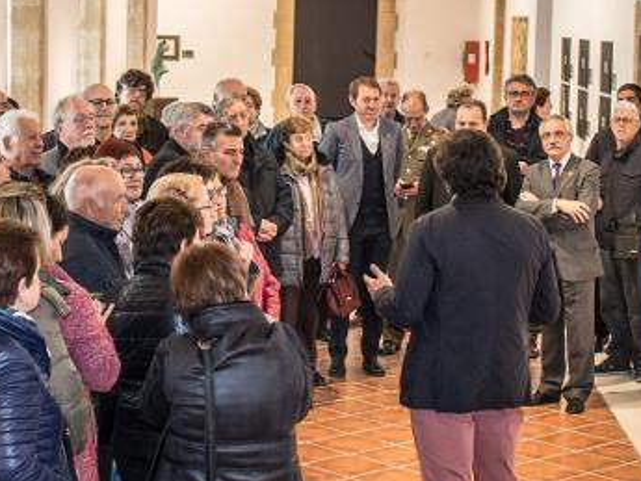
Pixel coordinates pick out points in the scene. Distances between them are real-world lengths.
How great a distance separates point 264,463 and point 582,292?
5.85 metres

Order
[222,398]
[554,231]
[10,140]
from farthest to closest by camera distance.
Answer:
[554,231] > [10,140] > [222,398]

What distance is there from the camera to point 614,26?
15.6 meters

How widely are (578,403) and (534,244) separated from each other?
447 cm

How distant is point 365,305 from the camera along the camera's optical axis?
39.8 ft

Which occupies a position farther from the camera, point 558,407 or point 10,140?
point 558,407

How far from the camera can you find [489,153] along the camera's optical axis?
22.9 feet

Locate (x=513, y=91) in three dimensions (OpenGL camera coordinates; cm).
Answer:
(135, 104, -1353)

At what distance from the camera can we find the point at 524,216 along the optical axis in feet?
23.1

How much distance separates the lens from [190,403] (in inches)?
218

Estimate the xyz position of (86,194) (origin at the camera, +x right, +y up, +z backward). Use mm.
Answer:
(-857, 170, -7110)

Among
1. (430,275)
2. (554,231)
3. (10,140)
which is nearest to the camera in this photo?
(430,275)

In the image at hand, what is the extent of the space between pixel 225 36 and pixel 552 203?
17884mm

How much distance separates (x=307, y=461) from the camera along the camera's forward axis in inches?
395

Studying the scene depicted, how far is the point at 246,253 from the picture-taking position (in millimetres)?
8008

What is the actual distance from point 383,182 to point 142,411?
258 inches

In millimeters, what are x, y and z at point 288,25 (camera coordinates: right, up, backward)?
(-466, 3182, -28692)

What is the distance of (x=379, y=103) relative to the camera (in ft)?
40.7

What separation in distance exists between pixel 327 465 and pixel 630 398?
2.59 meters

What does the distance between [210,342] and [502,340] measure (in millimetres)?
1682

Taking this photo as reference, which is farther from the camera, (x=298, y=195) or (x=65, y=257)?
(x=298, y=195)

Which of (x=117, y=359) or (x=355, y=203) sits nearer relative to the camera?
(x=117, y=359)

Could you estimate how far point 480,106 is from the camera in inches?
437
